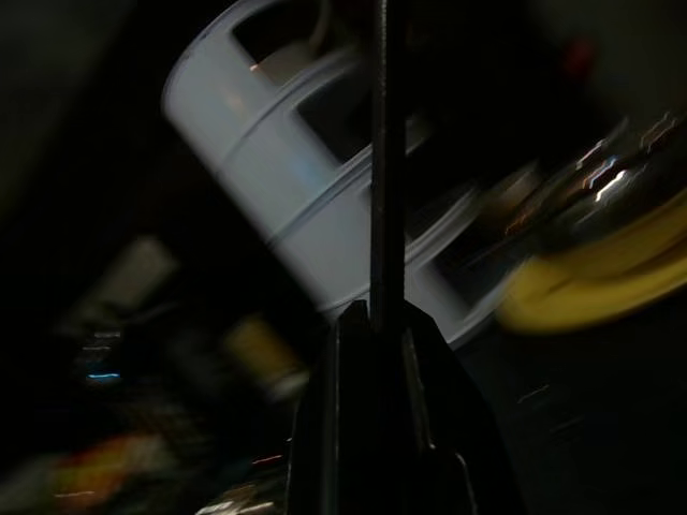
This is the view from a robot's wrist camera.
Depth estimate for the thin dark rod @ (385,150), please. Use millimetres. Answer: Around 88 millimetres.
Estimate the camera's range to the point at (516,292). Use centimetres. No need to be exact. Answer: Around 39 centimetres.
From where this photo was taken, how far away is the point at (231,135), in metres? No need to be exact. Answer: Around 0.47 metres.
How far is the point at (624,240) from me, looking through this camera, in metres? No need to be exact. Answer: Around 0.31 metres.
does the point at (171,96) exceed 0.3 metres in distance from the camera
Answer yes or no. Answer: Yes.
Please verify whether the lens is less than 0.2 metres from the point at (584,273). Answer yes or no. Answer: No.
